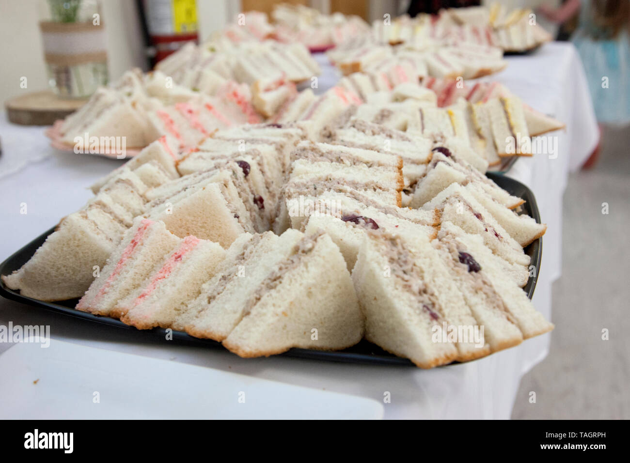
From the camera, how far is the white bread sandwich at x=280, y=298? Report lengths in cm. 48.9 centimeters.
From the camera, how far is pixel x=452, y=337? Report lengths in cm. 47.1 centimeters.
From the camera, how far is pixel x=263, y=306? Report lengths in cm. 48.8 centimeters.
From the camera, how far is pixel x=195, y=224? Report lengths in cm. 61.0 centimeters.
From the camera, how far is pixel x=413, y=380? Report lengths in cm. 47.3 centimeters.
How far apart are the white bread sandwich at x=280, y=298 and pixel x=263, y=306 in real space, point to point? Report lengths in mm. ~13 millimeters
